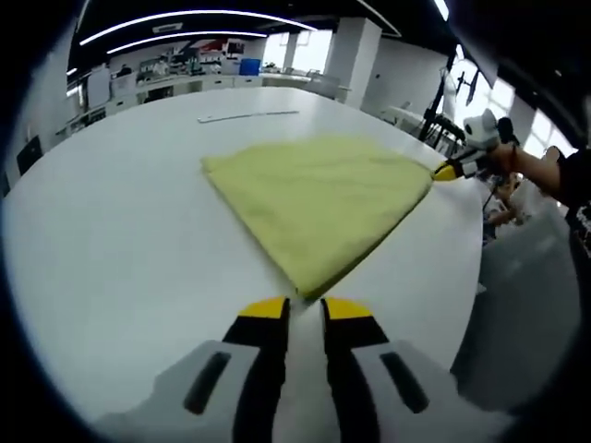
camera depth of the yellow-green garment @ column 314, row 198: 22.1 centimeters
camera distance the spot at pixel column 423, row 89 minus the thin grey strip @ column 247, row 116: 258.7 centimeters
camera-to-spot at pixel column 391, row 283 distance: 15.4 centimeters
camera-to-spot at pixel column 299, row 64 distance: 423.6 centimeters
